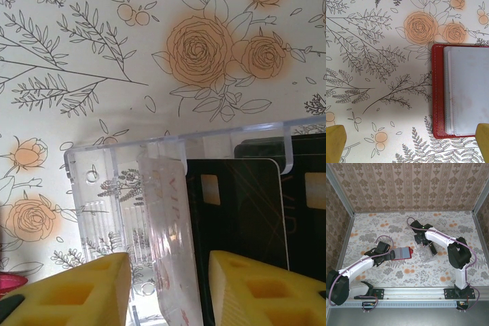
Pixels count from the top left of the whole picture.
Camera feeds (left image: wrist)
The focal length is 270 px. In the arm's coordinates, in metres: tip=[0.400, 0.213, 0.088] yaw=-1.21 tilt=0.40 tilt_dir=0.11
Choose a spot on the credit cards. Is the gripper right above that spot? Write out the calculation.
Credit cards: pixel (239, 211)
Spot straight below the gripper: (156, 214)
Offset right in the image ~ 0.022 m
Offset up in the image ~ 0.019 m
Image right, in the arm's axes = (cos(yaw), sin(yaw)) = (cos(-1.21), sin(-1.21)) = (0.353, -0.936)
Image up, in the arm's axes = (-sin(yaw), cos(yaw)) = (0.936, 0.353)
Move = offset right * image right + offset up * image up = 0.022 * (0.353, -0.936) + 0.019 * (0.936, 0.353) = (0.026, -0.014) m
Target = tip + move = (0.400, 0.213) + (0.026, -0.014) = (0.426, 0.199) m
Distance to move = sqrt(0.026**2 + (-0.014)**2) = 0.030 m
Lined up (within 0.02 m)? 0.030 >= 0.02, so no
